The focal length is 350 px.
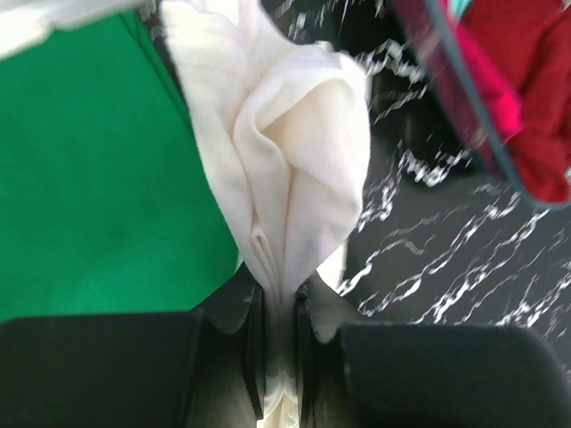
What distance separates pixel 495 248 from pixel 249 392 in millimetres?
432

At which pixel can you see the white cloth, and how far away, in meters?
[294, 160], 0.123 meters

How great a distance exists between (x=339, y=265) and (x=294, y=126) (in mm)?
235

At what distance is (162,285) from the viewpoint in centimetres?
26.1

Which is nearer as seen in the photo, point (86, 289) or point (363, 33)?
point (86, 289)

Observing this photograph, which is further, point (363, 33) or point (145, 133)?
point (363, 33)

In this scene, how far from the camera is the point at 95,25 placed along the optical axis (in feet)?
0.727

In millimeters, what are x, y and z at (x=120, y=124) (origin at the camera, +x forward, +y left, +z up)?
(233, 112, 63)

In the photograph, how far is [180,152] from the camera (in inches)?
9.74

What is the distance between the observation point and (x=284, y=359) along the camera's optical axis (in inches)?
4.62

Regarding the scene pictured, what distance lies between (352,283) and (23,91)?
0.998 feet

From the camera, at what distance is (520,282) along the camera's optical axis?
460 mm

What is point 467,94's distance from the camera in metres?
0.276

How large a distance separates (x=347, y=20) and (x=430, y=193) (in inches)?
7.52

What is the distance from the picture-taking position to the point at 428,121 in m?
0.355

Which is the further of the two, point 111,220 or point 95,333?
point 111,220

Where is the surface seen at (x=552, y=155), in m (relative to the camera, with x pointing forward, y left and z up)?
(0.287, -0.222, 0.052)

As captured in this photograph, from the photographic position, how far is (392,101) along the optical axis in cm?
33.4
